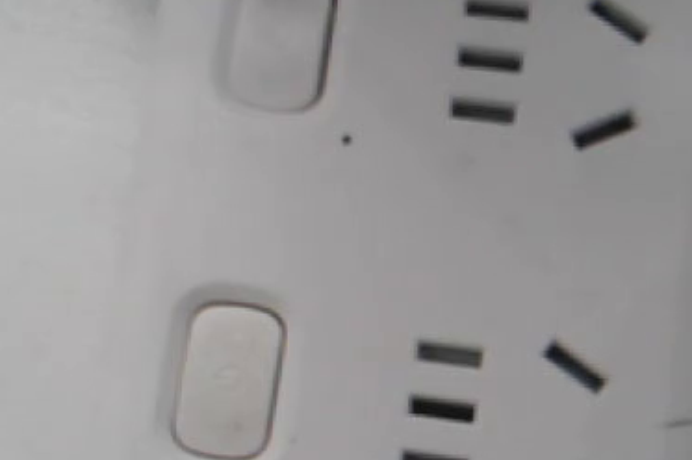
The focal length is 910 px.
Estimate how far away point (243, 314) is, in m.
0.101
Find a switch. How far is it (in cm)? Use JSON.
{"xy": [236, 340], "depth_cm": 10.0}
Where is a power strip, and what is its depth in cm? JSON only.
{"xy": [397, 429], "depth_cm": 9.8}
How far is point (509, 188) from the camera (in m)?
0.102
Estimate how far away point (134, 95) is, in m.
0.138
